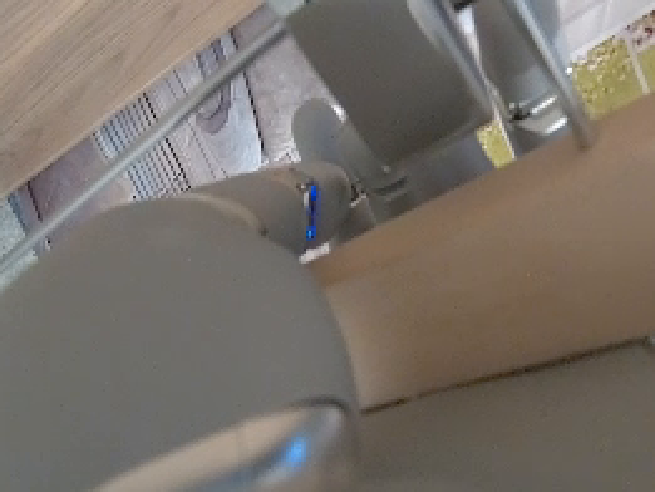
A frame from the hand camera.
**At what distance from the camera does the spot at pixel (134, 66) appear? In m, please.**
0.589m.

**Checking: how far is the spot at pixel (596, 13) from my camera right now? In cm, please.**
39.2cm.

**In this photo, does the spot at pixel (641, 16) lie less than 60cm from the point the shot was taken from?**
Yes.

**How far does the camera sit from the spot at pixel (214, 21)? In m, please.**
0.556m.

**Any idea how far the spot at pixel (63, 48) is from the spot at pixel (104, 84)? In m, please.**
0.100m.

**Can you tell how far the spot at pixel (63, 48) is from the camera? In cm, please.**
50.0cm.

